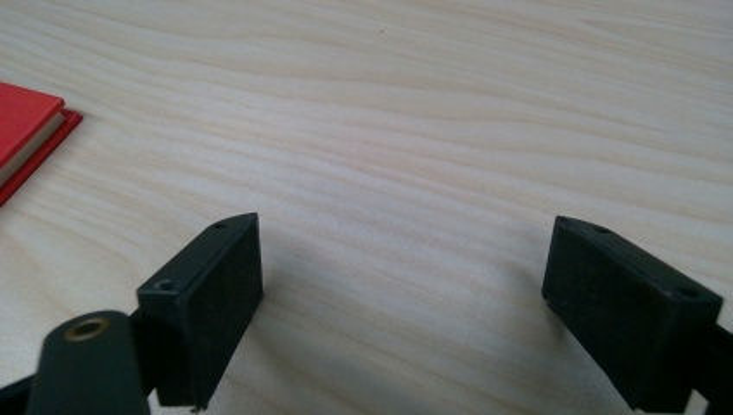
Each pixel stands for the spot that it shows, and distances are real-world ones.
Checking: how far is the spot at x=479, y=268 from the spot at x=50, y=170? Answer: About 14.0 centimetres.
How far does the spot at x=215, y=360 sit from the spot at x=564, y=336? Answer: About 8.4 centimetres.
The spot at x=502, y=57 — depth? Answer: About 15.0 centimetres.
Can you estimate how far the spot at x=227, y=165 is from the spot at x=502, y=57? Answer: About 11.3 centimetres.
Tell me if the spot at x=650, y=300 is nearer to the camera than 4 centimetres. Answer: No.
